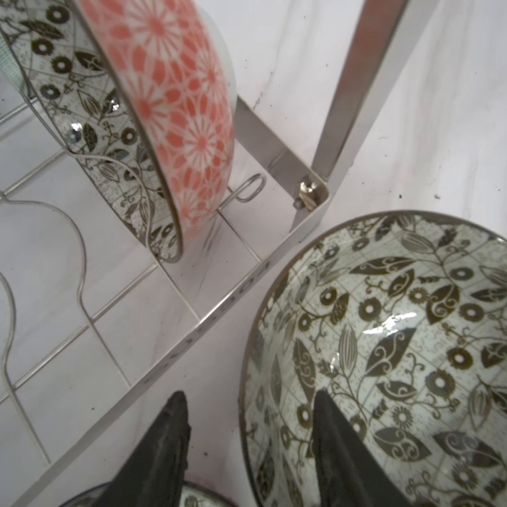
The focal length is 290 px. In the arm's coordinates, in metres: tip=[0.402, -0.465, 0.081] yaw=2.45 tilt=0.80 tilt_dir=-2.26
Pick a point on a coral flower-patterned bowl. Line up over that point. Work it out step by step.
Coral flower-patterned bowl: pixel (183, 110)
Going straight down, the gripper lands at: (248, 411)
Error right in the picture ≈ -0.017 m
Error up in the picture ≈ 0.073 m
Picture right, in the arm's axes = (cos(yaw), sin(yaw)) = (cos(2.45), sin(2.45)) = (-0.770, 0.638)
Picture up, in the arm's axes = (-sin(yaw), cos(yaw)) = (-0.638, -0.770)
Move = error right · picture right + error up · picture up = -0.017 · (-0.770, 0.638) + 0.073 · (-0.638, -0.770) = (-0.033, -0.067) m
Goal = tip + move = (0.402, -0.465) + (-0.033, -0.067) = (0.369, -0.532) m
Length of the move = √((-0.033)² + (-0.067)²) = 0.075 m
Lined up already (within 0.02 m)? 0.075 ≥ 0.02, so no
